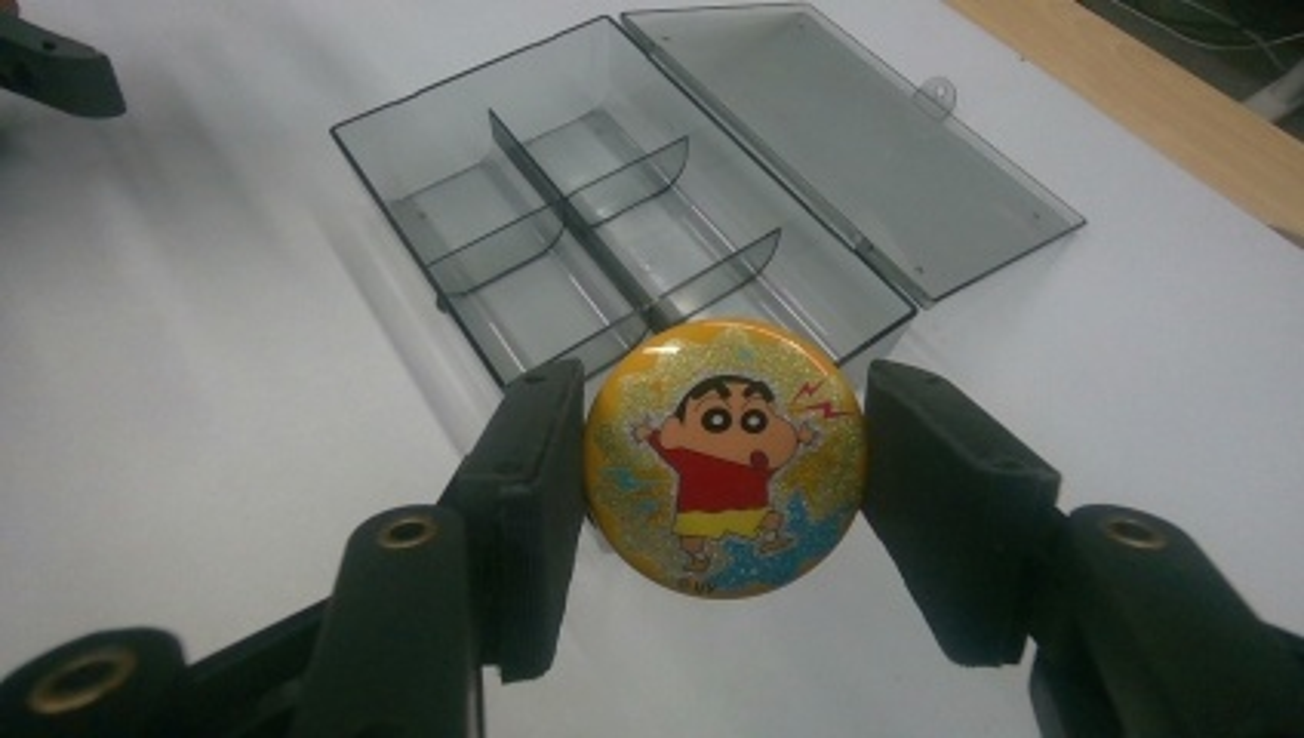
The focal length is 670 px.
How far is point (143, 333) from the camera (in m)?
0.250
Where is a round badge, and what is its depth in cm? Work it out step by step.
Location: (727, 453)
Endpoints: (725, 321), (725, 595)
Span in pixels = 595 − 321 = 274 px
Physical span ≈ 3.7 cm
Distance from the camera = focal length × physical span ÷ span in pixels = 670 × 3.7 ÷ 274 = 9.0 cm
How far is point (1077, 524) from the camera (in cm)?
6.6
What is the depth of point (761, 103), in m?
0.319
